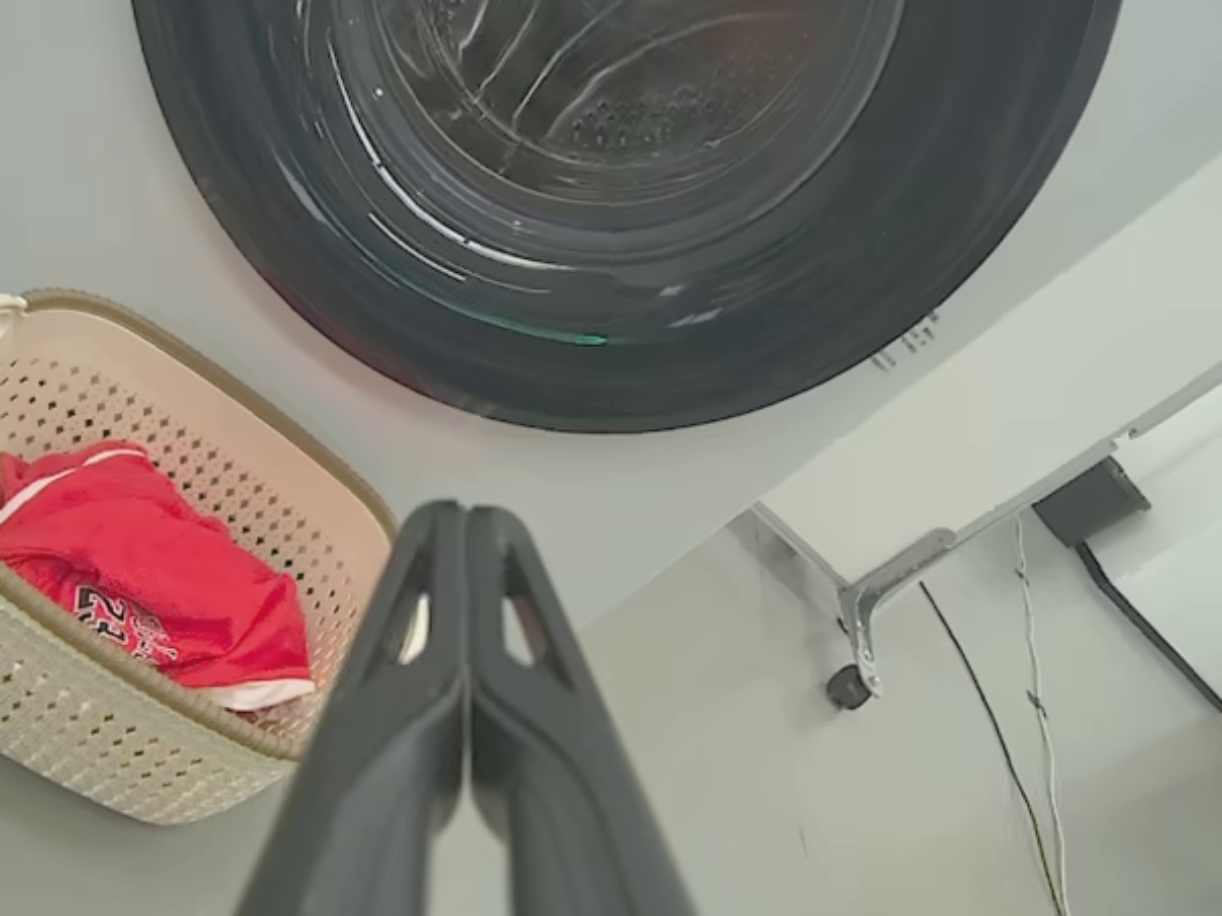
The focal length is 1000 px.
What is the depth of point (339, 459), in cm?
62.3
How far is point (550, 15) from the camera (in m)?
0.496
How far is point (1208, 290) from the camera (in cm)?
94.4
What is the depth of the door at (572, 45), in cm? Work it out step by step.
Real span ≈ 42.8 cm
Edges: (144, 45), (1105, 45)
Span in pixels = 1105 - 144 = 961 px
Distance from the camera = focal length * real span / span in pixels = 1000 * 42.8 / 961 = 44.5 cm
